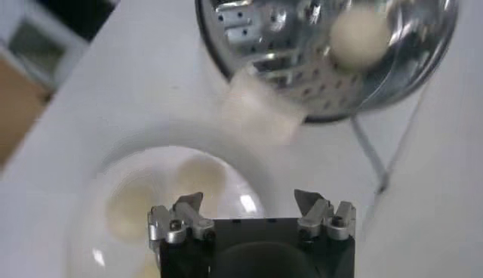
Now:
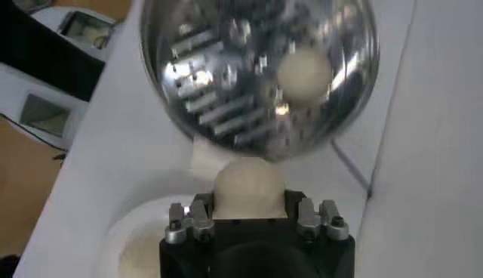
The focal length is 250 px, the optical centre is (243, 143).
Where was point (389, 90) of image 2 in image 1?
hidden
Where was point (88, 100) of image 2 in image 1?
[90, 41]
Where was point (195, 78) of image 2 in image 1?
[240, 15]
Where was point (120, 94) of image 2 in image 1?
[139, 25]
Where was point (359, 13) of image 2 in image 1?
out of view
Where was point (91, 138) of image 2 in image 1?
[98, 66]
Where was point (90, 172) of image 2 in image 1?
[90, 104]
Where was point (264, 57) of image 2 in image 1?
[317, 7]
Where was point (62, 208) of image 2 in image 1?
[50, 137]
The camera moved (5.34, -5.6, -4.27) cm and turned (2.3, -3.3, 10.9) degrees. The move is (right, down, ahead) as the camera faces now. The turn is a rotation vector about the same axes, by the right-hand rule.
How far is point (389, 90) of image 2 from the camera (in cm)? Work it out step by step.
Match in image 1: hidden, so can't triangulate
Depth ≈ 55.9 cm
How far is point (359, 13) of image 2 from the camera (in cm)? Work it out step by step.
Match in image 1: out of view, so can't triangulate
Depth ≈ 32.8 cm
